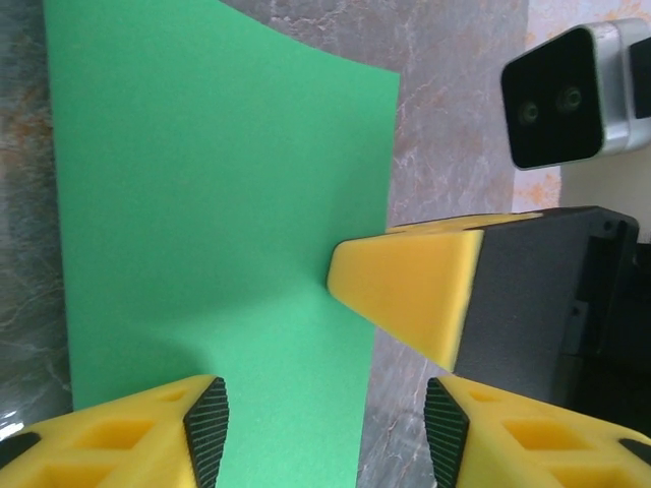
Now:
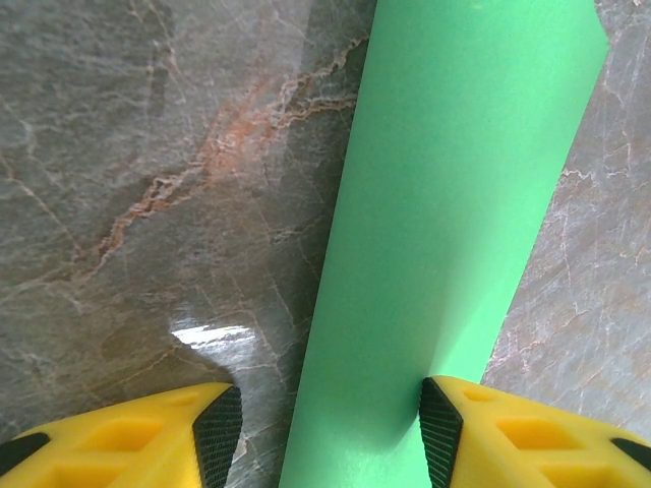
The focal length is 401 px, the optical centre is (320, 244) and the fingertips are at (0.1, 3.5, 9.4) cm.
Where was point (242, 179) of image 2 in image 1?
[31, 172]
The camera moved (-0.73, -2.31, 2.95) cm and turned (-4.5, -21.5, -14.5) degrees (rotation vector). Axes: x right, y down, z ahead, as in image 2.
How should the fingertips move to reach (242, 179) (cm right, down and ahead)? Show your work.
Match in image 1: (31, 172)
Lens distortion: small
Without the rotation = (31, 172) rotated by (4.5, 21.5, 14.5) degrees = (239, 110)
Disparity in y = 110 − 179 = -69 px
Pixels from centre = 110 − 244 = -134 px
Depth = (focal length × move down − pixels from centre × move ahead) / disparity = (401 × (-2.31) − (-134) × 2.95) / (-69) = (-926.31 − (-395.3)) / (-69) = -531.01 / (-69) = 7.7 cm
Right of the camera = (x − centre x) × depth / focal length = (242 − 320) × 7.7 / 401 = -1.5 cm
Down from the camera = (y − centre y) × depth / focal length = (179 − 244) × 7.7 / 401 = -1.2 cm
Offset = (right, down, depth) − fingertips = (-1.5, -1.2, 7.7) − (0.1, 3.5, 9.4) = (-1.6, -4.7, -1.7) cm
Between the fingers? no
